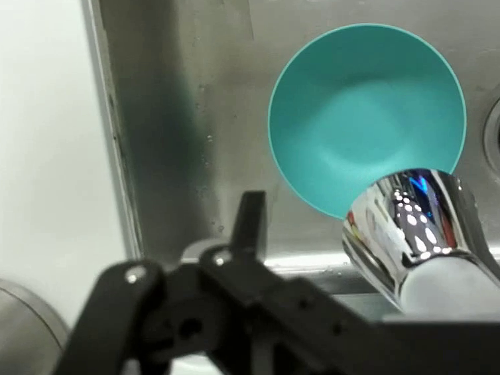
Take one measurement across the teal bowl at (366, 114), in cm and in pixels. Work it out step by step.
Real size: about 16.9 cm
Opposite edges: (272, 152), (454, 74)
Size in the image = sqrt((454 - 272)^2 + (152 - 74)^2) = 198 px
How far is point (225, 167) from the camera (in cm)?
50.3
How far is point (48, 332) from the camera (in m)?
0.390
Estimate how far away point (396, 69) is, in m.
0.452
